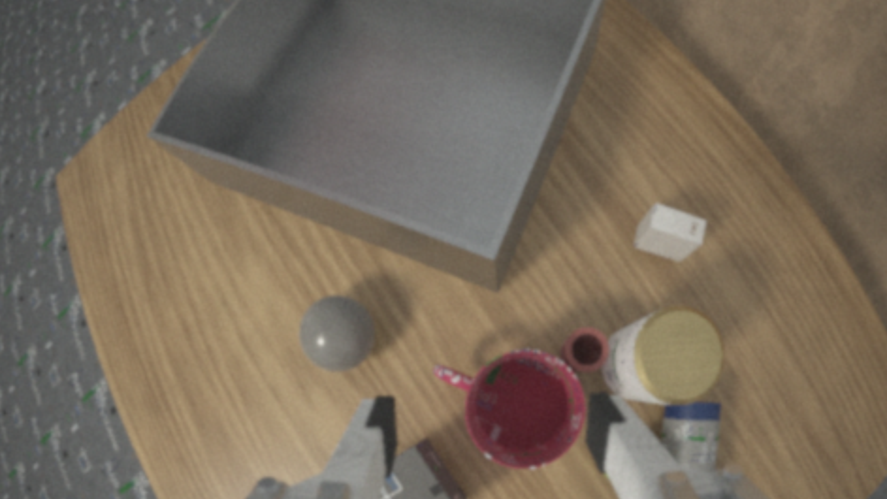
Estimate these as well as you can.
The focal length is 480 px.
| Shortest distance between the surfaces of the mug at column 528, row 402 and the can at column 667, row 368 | 3.3 centimetres |
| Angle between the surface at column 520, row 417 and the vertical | 90° |
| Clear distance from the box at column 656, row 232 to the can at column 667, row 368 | 7.0 centimetres |
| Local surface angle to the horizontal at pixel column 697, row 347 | 0° |
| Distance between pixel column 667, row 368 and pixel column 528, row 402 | 14.9 centimetres |
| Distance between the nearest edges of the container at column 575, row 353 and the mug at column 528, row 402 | 0.6 centimetres |
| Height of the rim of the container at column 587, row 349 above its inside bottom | 5.4 centimetres |
